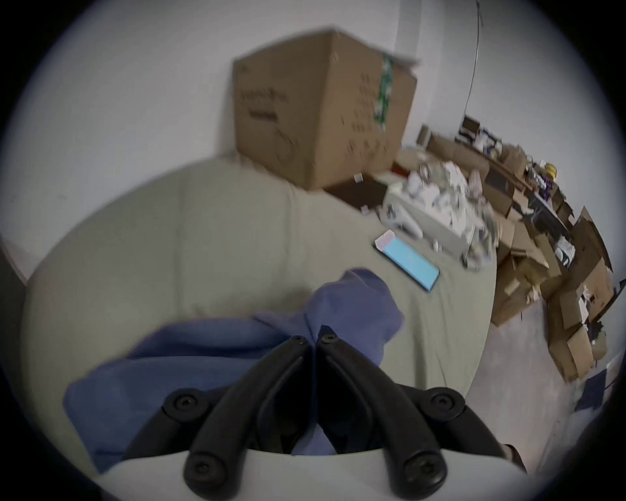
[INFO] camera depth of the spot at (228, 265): 33.1 cm
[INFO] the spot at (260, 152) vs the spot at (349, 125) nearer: The spot at (349, 125)
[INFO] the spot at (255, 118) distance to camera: 58.6 cm
